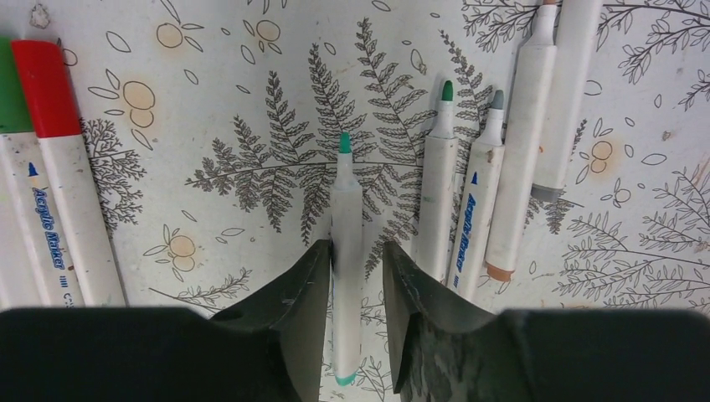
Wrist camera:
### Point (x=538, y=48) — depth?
Looks like 12.6 cm.

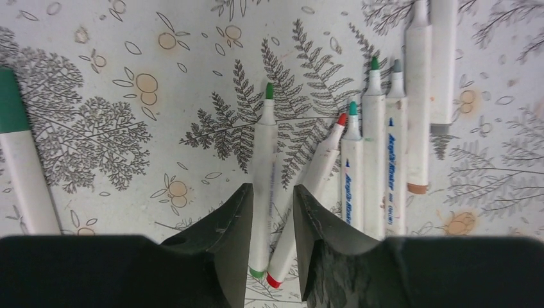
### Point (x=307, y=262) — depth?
Looks like 8.8 cm.

